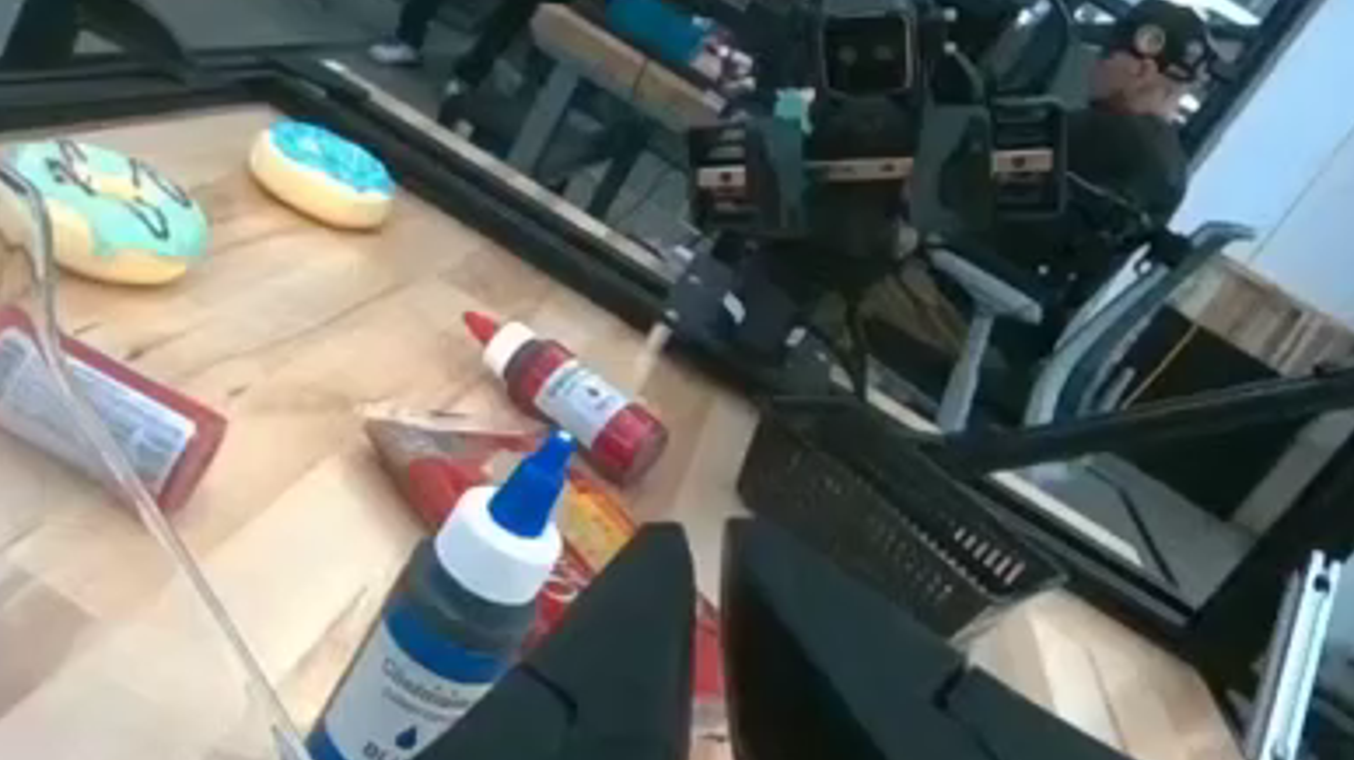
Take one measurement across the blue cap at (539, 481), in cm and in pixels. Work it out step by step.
Real size ~ 2.6 cm
Edge pixels: (509, 527), (569, 437)
Size in the image = sqrt((569 - 509)**2 + (527 - 437)**2) = 108 px
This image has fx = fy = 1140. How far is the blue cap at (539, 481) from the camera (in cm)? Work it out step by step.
Distance = focal length * real size / size in the image = 1140 * 2.6 / 108 = 27.4 cm
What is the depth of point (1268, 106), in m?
3.353
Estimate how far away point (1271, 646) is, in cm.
69.4
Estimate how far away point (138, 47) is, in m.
0.653
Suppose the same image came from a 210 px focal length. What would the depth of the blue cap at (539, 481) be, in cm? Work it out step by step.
Distance = focal length * real size / size in the image = 210 * 2.6 / 108 = 5.1 cm
